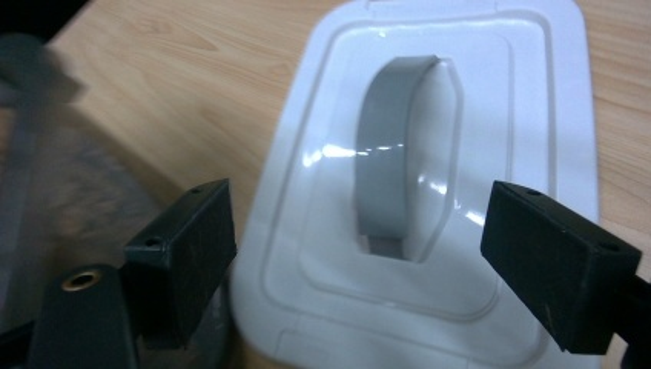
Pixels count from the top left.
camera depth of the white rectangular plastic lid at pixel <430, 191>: 18 cm
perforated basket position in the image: perforated basket not found
